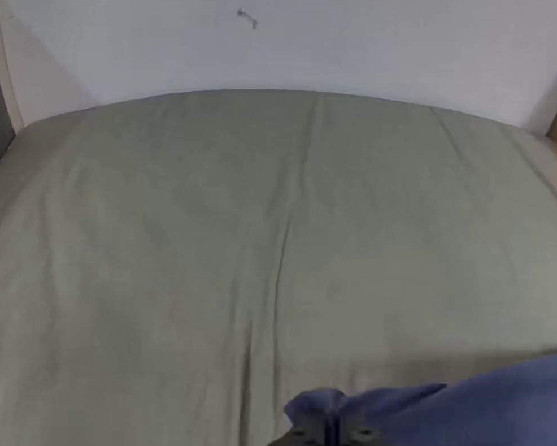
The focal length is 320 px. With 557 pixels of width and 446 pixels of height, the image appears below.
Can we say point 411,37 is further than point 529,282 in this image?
Yes

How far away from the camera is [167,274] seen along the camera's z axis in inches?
11.52

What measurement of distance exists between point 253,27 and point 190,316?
0.61 metres

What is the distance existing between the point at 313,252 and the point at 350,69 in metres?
0.55

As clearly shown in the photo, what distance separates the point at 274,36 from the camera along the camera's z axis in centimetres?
63.6

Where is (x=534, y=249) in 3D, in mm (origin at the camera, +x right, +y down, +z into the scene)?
(344, 22, 340)

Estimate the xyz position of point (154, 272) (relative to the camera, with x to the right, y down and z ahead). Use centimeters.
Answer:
(-12.0, 4.4, 29.5)

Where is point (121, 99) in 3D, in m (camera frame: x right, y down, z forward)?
(-0.373, -0.301, 0.683)

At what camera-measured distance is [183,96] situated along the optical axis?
0.67 m

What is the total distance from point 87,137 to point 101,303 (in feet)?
1.34

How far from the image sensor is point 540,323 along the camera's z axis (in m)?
0.25

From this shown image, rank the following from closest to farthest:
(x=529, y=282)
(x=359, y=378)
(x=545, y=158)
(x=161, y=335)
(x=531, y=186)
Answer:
(x=359, y=378), (x=161, y=335), (x=529, y=282), (x=531, y=186), (x=545, y=158)

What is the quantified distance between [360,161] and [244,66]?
1.277 feet

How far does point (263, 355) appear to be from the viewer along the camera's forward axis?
0.23m

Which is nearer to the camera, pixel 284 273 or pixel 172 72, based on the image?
pixel 284 273

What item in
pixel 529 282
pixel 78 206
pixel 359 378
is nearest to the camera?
pixel 359 378

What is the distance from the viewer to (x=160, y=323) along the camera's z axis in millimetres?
252

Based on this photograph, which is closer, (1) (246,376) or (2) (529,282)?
(1) (246,376)

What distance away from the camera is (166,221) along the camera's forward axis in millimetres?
350

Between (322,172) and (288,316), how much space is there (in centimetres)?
23.3

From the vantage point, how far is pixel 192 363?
22.6cm

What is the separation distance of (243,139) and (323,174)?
0.504 feet

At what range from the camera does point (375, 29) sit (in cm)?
62.7
